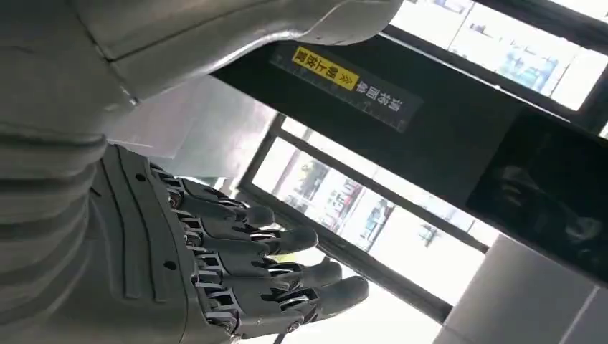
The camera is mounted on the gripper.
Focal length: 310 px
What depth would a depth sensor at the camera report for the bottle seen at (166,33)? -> no bottle visible
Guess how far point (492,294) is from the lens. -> 2.32 meters
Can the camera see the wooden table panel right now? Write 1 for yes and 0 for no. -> 0
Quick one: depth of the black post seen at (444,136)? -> 0.39 meters
